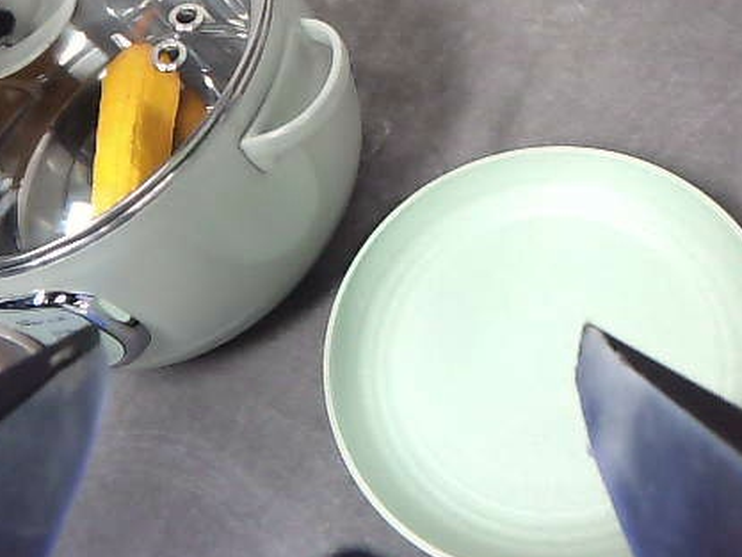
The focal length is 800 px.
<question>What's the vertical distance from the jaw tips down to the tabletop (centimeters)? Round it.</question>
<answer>roughly 25 cm</answer>
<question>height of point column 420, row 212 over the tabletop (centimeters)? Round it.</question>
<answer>roughly 2 cm</answer>
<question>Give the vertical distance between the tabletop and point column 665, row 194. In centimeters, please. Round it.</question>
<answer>roughly 2 cm</answer>
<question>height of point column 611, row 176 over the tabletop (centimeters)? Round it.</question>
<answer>roughly 2 cm</answer>
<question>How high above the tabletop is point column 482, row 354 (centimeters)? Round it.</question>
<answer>roughly 0 cm</answer>
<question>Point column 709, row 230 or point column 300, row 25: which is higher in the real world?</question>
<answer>point column 300, row 25</answer>
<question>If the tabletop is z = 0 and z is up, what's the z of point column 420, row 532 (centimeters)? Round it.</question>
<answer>roughly 2 cm</answer>
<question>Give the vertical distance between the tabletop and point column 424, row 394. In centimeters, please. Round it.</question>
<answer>roughly 0 cm</answer>
